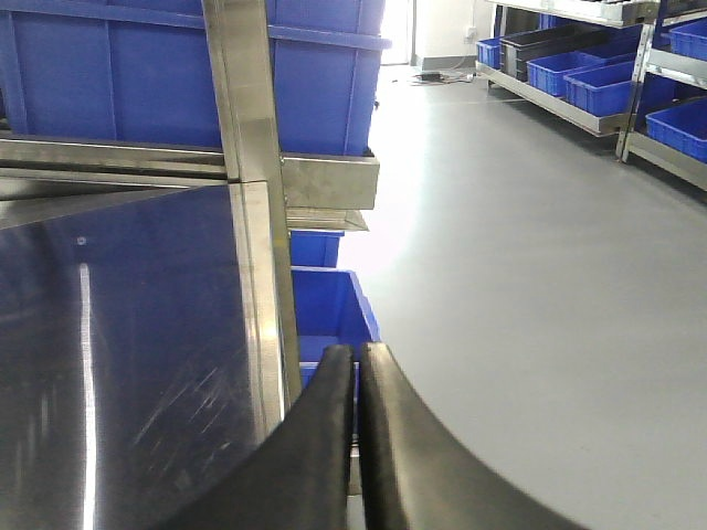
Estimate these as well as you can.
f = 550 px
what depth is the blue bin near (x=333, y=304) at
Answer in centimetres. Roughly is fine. approximately 124 centimetres
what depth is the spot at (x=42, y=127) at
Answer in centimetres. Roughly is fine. approximately 68 centimetres
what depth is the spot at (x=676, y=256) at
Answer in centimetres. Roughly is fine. approximately 206 centimetres
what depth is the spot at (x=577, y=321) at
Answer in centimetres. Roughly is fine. approximately 172 centimetres
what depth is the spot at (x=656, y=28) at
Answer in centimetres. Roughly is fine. approximately 268 centimetres
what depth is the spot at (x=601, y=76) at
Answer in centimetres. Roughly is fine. approximately 322 centimetres
